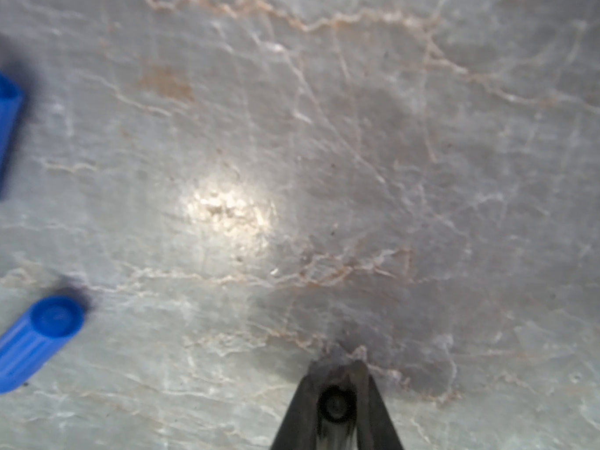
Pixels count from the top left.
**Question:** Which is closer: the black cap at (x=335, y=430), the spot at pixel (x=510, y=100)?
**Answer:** That would be the spot at pixel (x=510, y=100).

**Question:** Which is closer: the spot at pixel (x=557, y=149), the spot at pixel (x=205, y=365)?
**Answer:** That would be the spot at pixel (x=557, y=149).

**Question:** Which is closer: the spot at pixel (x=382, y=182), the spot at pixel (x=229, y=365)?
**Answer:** That would be the spot at pixel (x=382, y=182).

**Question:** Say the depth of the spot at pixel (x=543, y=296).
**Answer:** Around 7.1 centimeters.

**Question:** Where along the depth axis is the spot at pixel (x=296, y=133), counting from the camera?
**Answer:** The depth is 6.6 centimeters.

